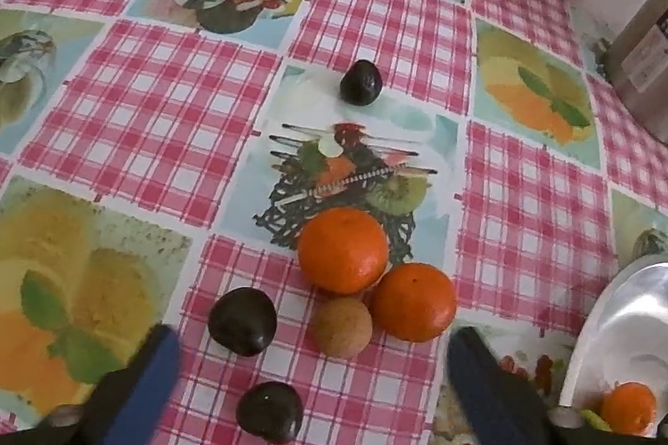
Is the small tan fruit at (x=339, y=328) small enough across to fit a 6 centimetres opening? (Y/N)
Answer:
Y
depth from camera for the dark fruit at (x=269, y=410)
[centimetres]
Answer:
about 15.4 centimetres
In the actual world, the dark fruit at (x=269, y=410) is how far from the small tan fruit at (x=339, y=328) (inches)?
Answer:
about 1.7 inches
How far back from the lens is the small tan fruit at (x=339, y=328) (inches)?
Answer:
about 6.7 inches
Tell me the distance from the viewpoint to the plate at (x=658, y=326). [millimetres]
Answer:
about 214 millimetres
